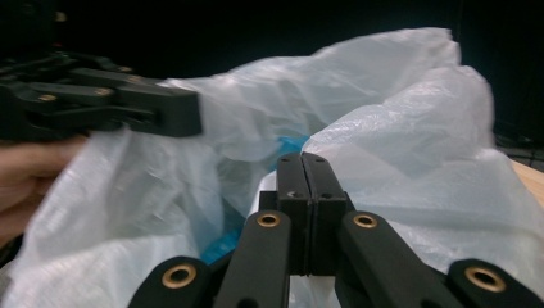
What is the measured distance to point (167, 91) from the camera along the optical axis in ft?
0.442

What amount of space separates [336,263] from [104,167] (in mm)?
130

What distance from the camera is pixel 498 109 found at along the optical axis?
1.375 m

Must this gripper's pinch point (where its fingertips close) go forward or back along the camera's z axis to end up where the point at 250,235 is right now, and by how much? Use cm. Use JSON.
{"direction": "back", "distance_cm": 4.4}

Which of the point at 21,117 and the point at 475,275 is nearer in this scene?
the point at 475,275

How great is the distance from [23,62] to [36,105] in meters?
0.058

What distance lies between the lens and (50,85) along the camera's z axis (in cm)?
13.8

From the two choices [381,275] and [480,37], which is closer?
[381,275]

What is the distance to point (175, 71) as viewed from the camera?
34.97 inches

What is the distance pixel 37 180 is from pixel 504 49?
165.9 centimetres

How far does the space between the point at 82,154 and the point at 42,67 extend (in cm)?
6.1

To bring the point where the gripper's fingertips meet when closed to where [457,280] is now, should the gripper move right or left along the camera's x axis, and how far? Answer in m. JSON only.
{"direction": "right", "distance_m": 0.029}

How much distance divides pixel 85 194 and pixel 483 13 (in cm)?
149.5

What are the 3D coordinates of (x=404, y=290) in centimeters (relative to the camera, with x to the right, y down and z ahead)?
(2.5, 2.6, 5.3)

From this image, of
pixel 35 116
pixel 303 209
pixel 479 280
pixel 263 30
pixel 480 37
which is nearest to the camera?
pixel 479 280

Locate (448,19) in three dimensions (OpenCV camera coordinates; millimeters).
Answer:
(740, -560, 1157)

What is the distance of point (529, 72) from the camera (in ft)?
3.980

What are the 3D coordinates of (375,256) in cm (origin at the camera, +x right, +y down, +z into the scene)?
(2.3, 2.3, 6.3)

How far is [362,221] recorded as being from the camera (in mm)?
77

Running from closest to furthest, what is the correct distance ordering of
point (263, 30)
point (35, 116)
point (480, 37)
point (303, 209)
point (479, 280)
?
point (479, 280) → point (303, 209) → point (35, 116) → point (263, 30) → point (480, 37)

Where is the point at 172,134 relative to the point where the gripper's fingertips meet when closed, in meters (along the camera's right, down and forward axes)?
(-0.059, -0.016, 0.028)

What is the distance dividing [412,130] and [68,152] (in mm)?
195

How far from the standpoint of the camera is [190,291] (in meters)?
0.055

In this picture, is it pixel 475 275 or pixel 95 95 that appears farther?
pixel 95 95

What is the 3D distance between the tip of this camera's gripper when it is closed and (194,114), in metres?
0.057

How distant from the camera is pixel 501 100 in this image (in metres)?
1.348

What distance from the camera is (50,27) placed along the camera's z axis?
0.175 m
